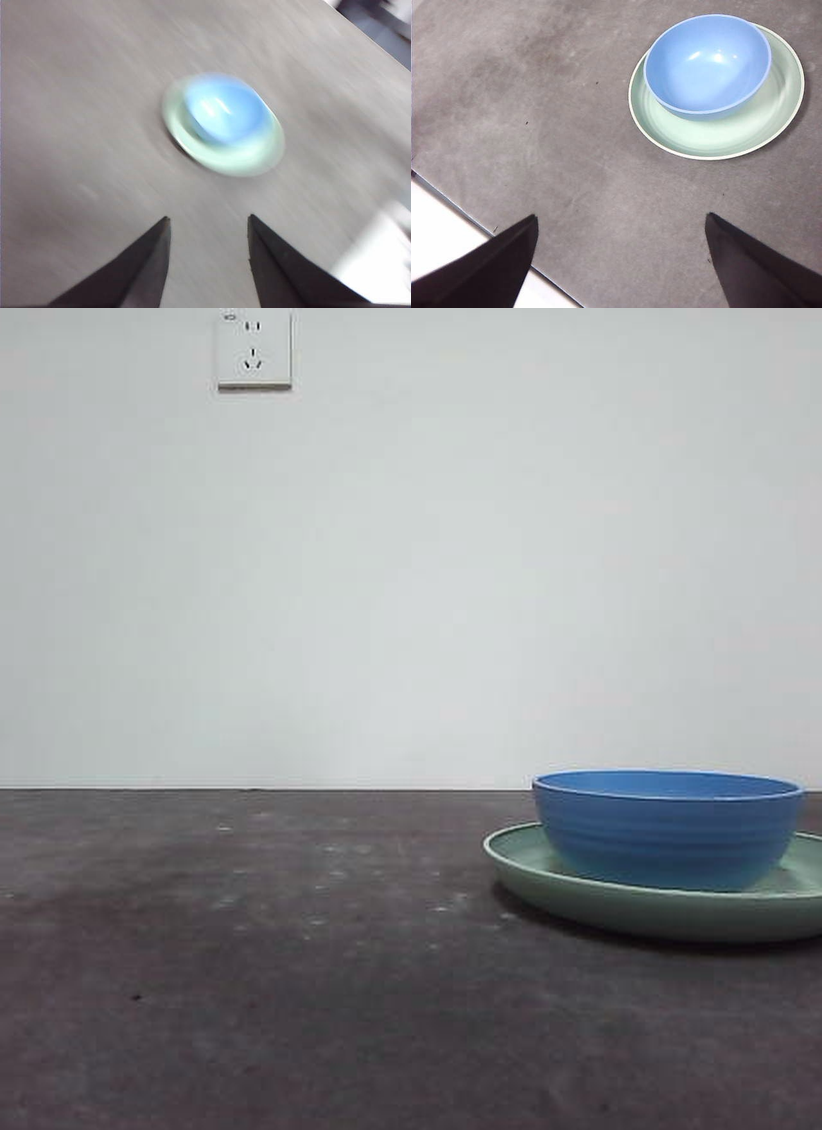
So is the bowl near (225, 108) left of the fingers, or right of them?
right
